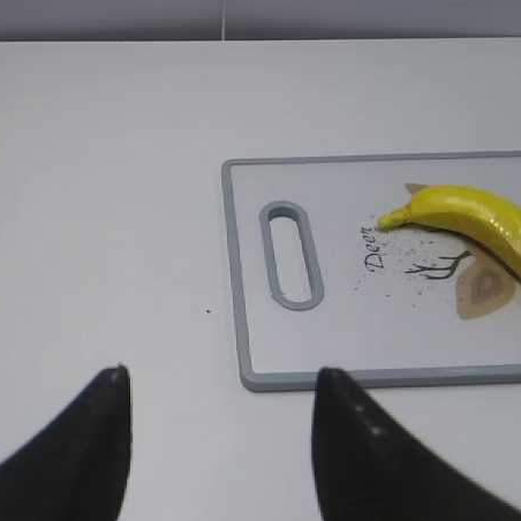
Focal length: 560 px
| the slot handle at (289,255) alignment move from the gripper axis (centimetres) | right 5.8, then down 8.1 |
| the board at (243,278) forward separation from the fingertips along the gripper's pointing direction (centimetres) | 30.0 |
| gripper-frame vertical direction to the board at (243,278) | down |
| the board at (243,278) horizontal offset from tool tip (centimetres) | right 2.0 |
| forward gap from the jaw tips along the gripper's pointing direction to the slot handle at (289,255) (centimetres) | 32.1 |
